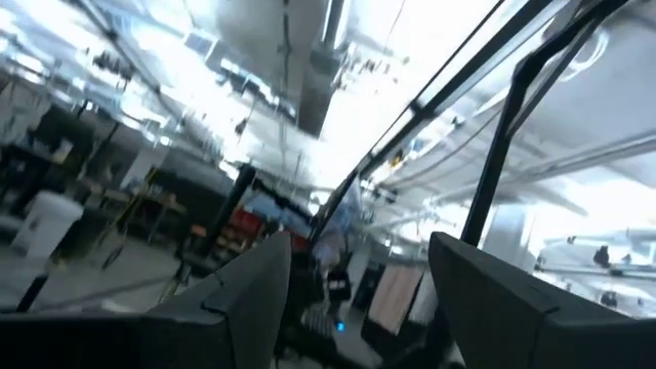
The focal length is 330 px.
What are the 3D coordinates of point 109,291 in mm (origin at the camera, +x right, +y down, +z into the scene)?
(-2237, 1048, 3315)

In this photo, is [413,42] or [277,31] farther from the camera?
[277,31]

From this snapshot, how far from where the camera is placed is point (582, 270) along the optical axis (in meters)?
3.342

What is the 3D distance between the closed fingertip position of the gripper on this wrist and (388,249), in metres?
4.883

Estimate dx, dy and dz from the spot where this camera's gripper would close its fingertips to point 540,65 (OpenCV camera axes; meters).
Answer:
(0.579, -0.363, 0.814)

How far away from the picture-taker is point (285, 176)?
16.835ft

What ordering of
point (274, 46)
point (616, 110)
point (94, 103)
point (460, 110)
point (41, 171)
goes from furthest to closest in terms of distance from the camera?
point (94, 103) → point (41, 171) → point (274, 46) → point (460, 110) → point (616, 110)

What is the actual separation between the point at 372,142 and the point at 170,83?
2.880 metres

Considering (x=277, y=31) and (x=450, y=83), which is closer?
(x=450, y=83)

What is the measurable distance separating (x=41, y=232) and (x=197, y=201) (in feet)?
6.133

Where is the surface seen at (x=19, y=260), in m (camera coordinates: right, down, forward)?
(-2.901, 0.683, 3.068)

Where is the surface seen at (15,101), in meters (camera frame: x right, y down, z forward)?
(-4.320, -1.174, 4.511)

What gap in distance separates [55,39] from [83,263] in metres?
2.941

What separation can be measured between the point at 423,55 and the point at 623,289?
290.4cm

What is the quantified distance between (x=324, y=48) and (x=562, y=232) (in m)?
3.194

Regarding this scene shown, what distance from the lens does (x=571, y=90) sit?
2.352 m

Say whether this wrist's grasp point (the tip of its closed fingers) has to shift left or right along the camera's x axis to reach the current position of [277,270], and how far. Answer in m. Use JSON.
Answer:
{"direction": "left", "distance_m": 0.024}

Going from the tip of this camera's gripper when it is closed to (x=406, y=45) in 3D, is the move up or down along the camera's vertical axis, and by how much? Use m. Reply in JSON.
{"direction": "up", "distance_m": 1.141}

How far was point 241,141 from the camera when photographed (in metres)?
4.922

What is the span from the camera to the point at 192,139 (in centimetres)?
502.7

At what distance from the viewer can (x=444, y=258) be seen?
93 millimetres

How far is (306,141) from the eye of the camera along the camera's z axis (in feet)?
14.640

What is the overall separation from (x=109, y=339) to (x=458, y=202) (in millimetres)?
4401

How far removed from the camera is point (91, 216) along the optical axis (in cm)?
373.9

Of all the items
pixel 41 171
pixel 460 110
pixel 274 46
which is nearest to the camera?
pixel 460 110

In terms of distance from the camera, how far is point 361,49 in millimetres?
2830

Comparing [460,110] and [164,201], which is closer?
[460,110]
